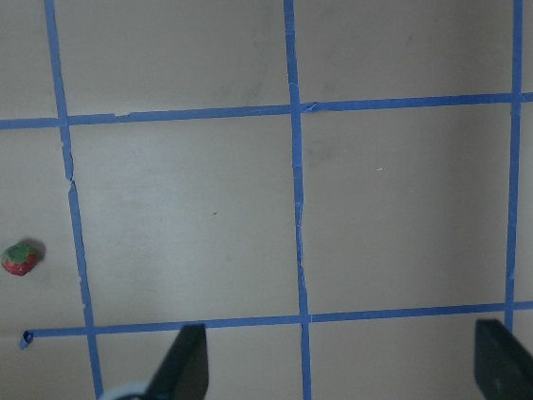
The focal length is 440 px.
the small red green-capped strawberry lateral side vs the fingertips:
left
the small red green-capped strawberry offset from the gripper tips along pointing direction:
29.8 cm
